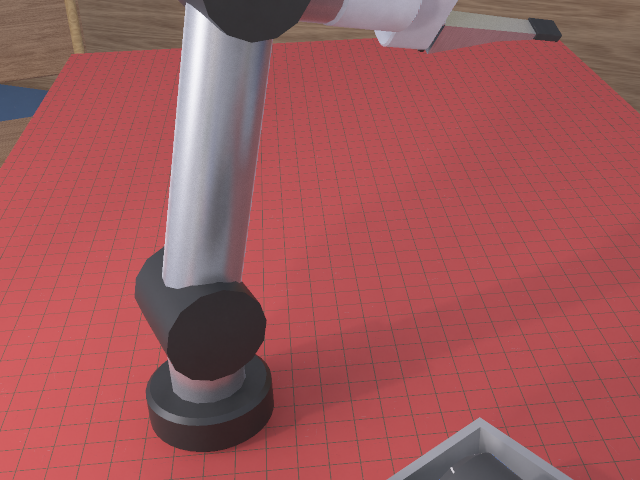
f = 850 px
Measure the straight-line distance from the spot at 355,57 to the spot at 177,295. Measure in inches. 39.5 inches.
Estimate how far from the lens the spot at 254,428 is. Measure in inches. 26.7 inches.
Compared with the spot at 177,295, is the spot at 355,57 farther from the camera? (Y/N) Y.
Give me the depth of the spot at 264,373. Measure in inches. 27.6 inches.
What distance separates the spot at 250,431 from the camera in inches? 26.6 inches.
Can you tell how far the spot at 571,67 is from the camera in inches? 56.9 inches.
